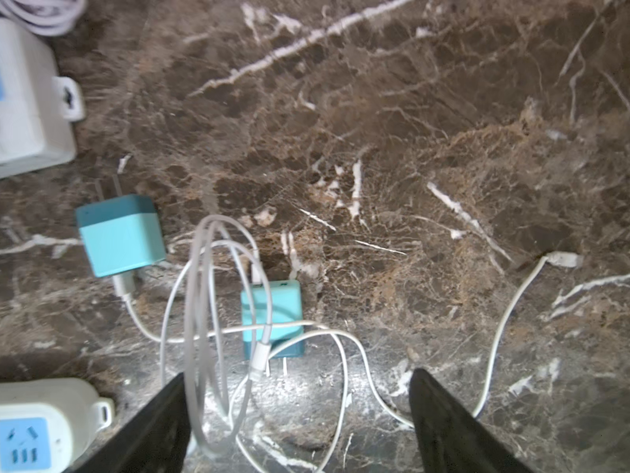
**Question:** how far pixel <427, 297> from pixel <302, 281>
[A] 96 mm
[B] 61 mm
**Answer:** A

**Question:** So is pixel <296, 340> further from the camera than 300 mm, would you say?
[A] No
[B] Yes
**Answer:** A

**Question:** How far into the scene is pixel <169, 238>, counting from the camera?
[A] 344 mm
[B] 108 mm
[C] 616 mm
[D] 192 mm
**Answer:** D

**Question:** what is distance between pixel <368, 225> and pixel <68, 85>
[A] 129 mm
[B] 232 mm
**Answer:** B

**Question:** From the camera, how far is pixel <486, 77>?
[A] 200 mm
[B] 119 mm
**Answer:** A

**Question:** need distance pixel <486, 77> to pixel <169, 238>
[A] 259 mm
[B] 435 mm
[C] 1224 mm
[D] 730 mm
**Answer:** A

**Question:** Camera distance of pixel <427, 297>?
[A] 428 mm
[B] 885 mm
[C] 100 mm
[D] 207 mm
**Answer:** D

